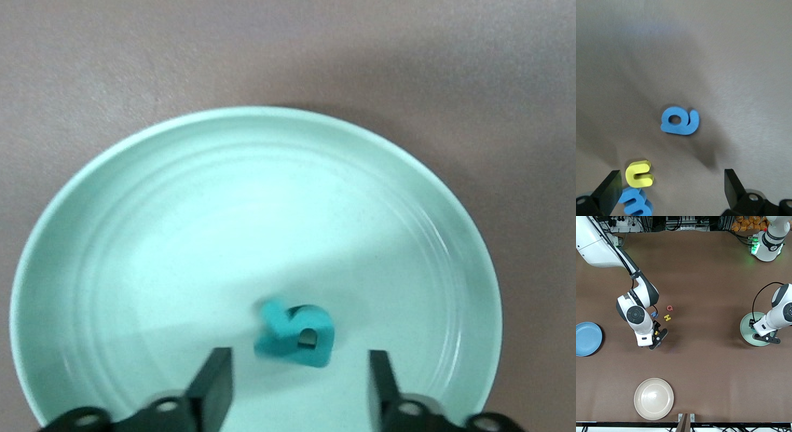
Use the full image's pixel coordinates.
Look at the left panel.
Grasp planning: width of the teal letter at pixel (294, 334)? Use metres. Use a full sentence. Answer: To grasp the teal letter at pixel (294, 334), the gripper must open about 0.03 metres.
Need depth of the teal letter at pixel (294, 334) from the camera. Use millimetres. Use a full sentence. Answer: In this image, the depth of the teal letter at pixel (294, 334) is roughly 185 millimetres.
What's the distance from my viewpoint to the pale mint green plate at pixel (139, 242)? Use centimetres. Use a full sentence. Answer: The estimated depth of the pale mint green plate at pixel (139, 242) from the camera is 18 centimetres.
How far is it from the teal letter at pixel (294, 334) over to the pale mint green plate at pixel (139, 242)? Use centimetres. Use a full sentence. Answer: A string stretched from the teal letter at pixel (294, 334) to the pale mint green plate at pixel (139, 242) would measure 8 centimetres.
